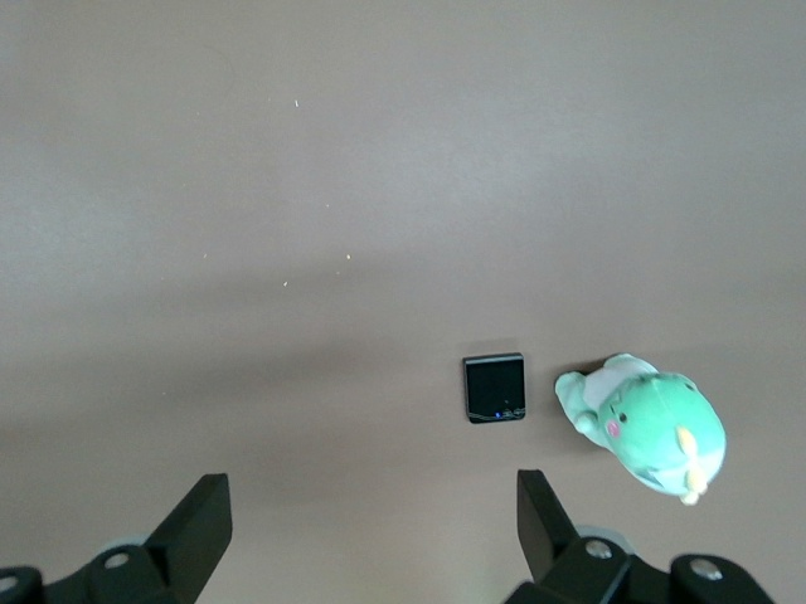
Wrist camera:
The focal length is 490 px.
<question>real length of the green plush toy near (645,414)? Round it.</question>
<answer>Approximately 6 inches</answer>
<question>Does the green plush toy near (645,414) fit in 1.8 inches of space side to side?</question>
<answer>No</answer>
